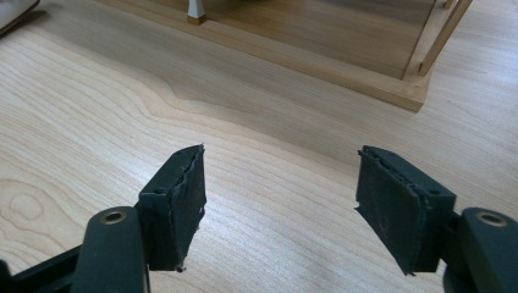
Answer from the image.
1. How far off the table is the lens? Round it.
It's 14 cm up.
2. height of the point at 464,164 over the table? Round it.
It's 0 cm up.
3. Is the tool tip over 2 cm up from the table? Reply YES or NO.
YES
